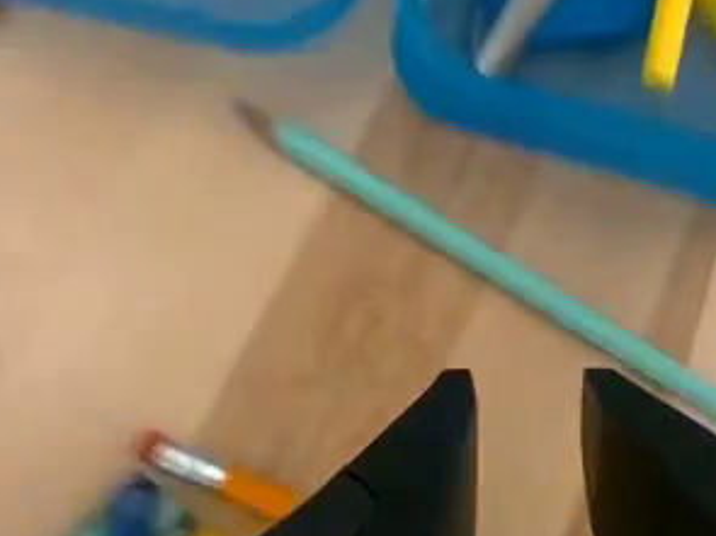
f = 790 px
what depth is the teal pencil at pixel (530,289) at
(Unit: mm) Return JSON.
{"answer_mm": 203}
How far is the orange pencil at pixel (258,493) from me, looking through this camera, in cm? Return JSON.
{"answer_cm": 18.4}
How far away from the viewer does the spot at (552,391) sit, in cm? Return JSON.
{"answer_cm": 20.2}
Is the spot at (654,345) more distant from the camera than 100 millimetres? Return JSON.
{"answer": true}
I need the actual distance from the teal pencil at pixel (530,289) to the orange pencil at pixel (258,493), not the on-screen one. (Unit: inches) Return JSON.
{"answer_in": 3.3}
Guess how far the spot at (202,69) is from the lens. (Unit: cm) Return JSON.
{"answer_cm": 20.5}
